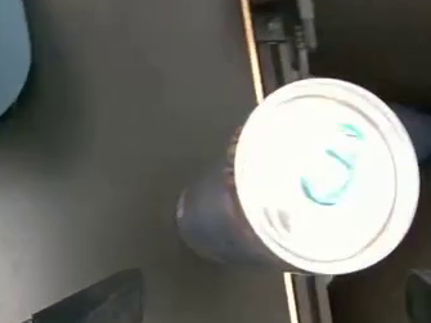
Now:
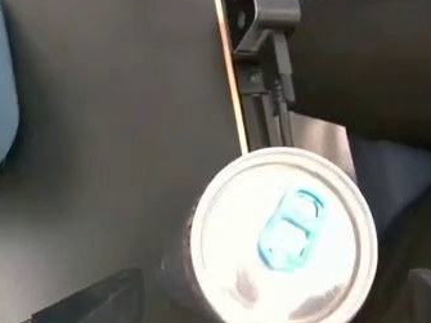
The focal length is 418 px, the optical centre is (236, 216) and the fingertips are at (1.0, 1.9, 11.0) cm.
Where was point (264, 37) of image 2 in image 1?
out of view
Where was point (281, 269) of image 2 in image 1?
[322, 201]
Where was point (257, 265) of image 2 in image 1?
[300, 195]
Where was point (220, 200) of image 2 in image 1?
[260, 130]
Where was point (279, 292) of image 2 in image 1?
[318, 224]
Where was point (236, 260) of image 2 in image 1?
[277, 191]
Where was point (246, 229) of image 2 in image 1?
[287, 161]
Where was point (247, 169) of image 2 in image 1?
[287, 101]
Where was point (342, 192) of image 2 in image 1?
[383, 127]
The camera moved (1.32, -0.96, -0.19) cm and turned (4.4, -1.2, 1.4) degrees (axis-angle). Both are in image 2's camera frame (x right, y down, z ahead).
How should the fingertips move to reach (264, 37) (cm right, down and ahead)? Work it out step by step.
In image 1: out of view, so can't triangulate
Estimated depth ≈ 22.9 cm
Right of the camera = (x - centre x) * depth / focal length = (264 - 236) * 22.9 / 418 = 1.5 cm
Down from the camera = (y - centre y) * depth / focal length = (37 - 216) * 22.9 / 418 = -9.8 cm
Offset = (right, down, depth) - fingertips = (1.5, -9.8, 22.9) - (1.0, 1.9, 11.0) = (0.5, -11.7, 11.9) cm
Between the fingers? no
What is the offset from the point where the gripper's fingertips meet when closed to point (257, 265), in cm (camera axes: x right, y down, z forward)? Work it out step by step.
In image 1: (300, 195)
Lens distortion: small
Corrected for the turn = (300, 195) rotated by (-4.4, 1.2, -1.4) degrees = (309, 225)
Shift in x = 309 - 257 = 52 px
Pixels from centre = 309 - 236 = 73 px
Depth = (focal length * move right - pixels from centre * move ahead) / shift = (418 * 1.32 - 73 * (-0.19)) / 52 = (551.76 - (-13.87)) / 52 = 565.63 / 52 = 10.9 cm
Right of the camera = (x - centre x) * depth / focal length = (257 - 236) * 10.9 / 418 = 0.5 cm
Down from the camera = (y - centre y) * depth / focal length = (265 - 216) * 10.9 / 418 = 1.3 cm
Offset = (right, down, depth) - fingertips = (0.5, 1.3, 10.9) - (1.0, 1.9, 11.0) = (-0.5, -0.6, -0.1) cm
Between the fingers? yes
